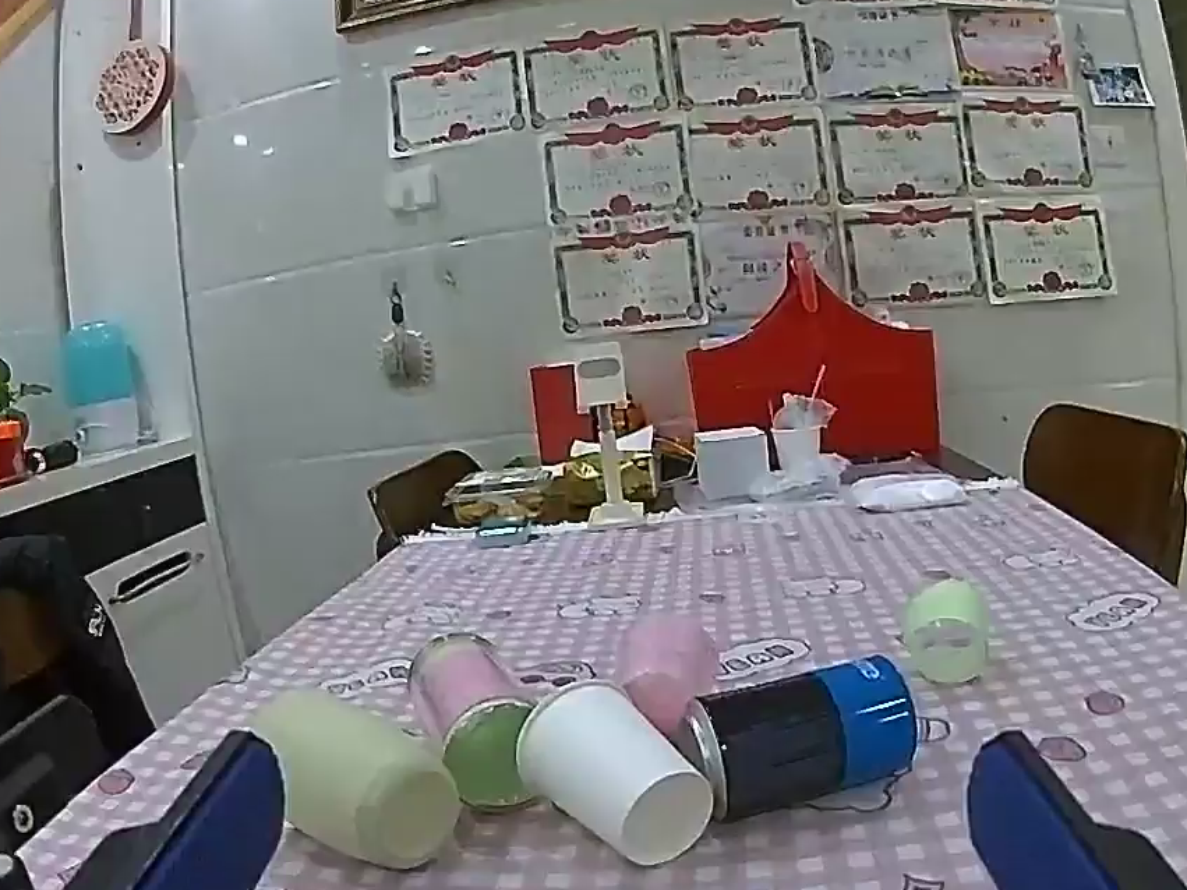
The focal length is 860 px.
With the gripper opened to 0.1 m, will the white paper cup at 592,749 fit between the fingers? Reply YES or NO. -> YES
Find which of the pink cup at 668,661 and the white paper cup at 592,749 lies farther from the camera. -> It's the pink cup.
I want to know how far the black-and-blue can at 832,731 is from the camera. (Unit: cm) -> The depth is 40.8 cm.
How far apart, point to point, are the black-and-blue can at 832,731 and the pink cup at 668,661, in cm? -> The distance is about 13.3 cm.
